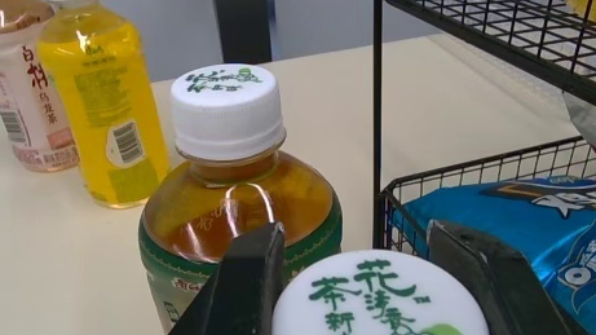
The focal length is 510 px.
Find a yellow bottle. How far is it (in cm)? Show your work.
Location: (105, 92)
Edge pixels: (59, 95), (146, 70)
Size in pixels = √((146 - 59)² + (95 - 70)²) = 91 px
True size ≈ 5.3 cm
Distance = focal length × true size / size in pixels = 510 × 5.3 / 91 = 29.7 cm
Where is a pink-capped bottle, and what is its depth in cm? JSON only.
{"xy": [14, 74], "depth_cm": 34.8}
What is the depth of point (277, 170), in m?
0.146
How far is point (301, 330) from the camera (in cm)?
6.8
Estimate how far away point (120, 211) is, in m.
0.348
